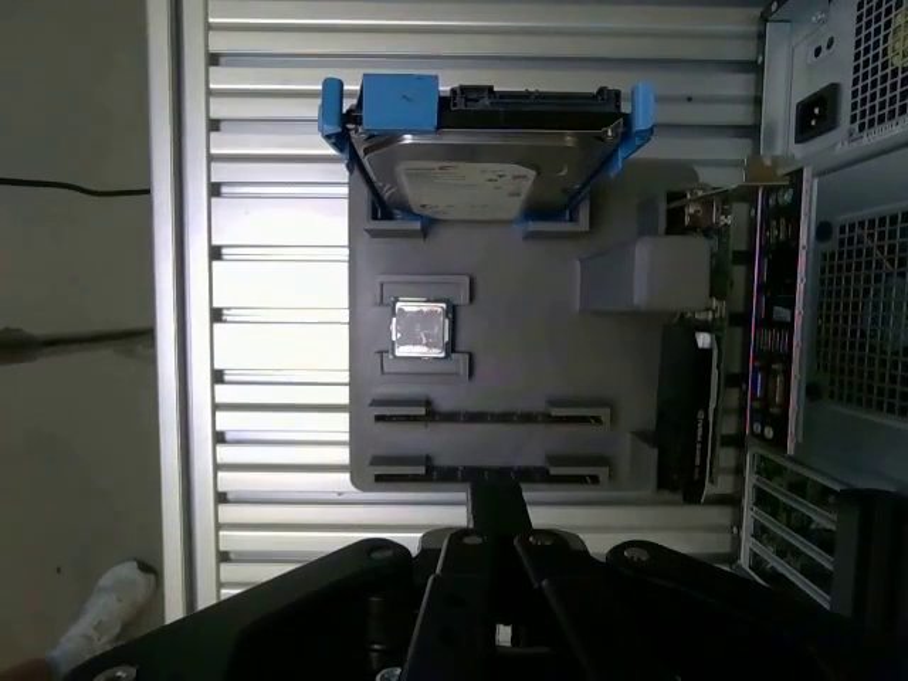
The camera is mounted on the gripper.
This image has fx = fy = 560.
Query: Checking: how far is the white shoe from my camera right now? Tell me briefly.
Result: Around 45 inches.
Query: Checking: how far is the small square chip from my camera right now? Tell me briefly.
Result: Around 13 inches.
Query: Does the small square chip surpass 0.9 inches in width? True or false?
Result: true
